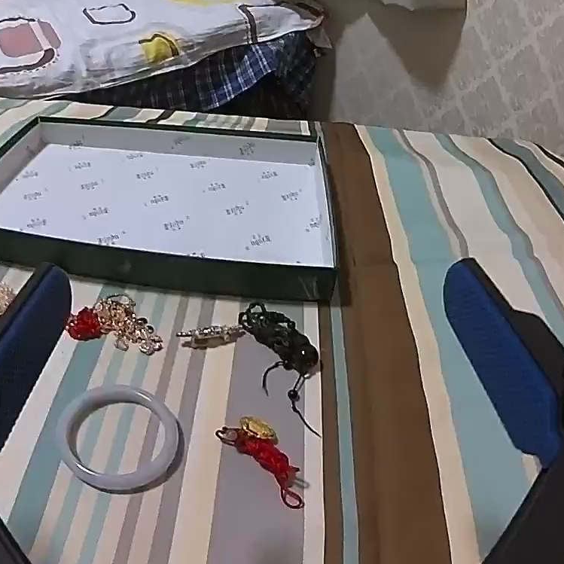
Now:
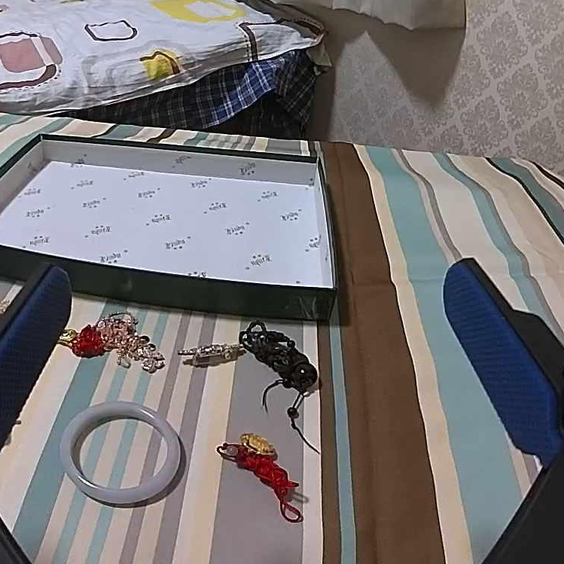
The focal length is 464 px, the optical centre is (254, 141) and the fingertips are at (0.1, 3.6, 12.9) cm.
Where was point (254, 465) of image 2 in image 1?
[254, 450]
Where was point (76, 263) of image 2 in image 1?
[74, 244]
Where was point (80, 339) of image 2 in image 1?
[77, 322]
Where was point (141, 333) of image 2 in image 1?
[139, 315]
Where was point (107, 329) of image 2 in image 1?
[104, 311]
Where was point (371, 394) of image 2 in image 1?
[372, 374]
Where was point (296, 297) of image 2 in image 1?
[296, 276]
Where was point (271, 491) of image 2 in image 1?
[271, 476]
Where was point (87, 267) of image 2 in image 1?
[85, 249]
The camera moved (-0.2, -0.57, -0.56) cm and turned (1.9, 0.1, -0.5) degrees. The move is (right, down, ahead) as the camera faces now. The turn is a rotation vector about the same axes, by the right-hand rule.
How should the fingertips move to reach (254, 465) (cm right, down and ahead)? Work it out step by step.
Match in image 1: (254, 450)
Lens distortion: too large to triangulate
Estimated depth ≈ 21.3 cm
Right of the camera ≈ 0.0 cm
Down from the camera ≈ 18.2 cm
From the fingertips = (right, down, depth) − fingertips = (0.0, 18.2, 21.3) − (0.1, 3.6, 12.9) = (-0.1, 14.6, 8.4) cm
Would closing now pinch that exact spot? no
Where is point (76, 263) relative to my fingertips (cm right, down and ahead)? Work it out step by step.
Match in image 1: (74, 244)
Lens distortion: too large to triangulate
Estimated depth ≈ 31.9 cm
Right of the camera ≈ -13.2 cm
Down from the camera ≈ 9.1 cm
From the fingertips = (right, down, depth) − fingertips = (-13.2, 9.1, 31.9) − (0.1, 3.6, 12.9) = (-13.3, 5.5, 19.0) cm
Would closing now pinch that exact spot? no
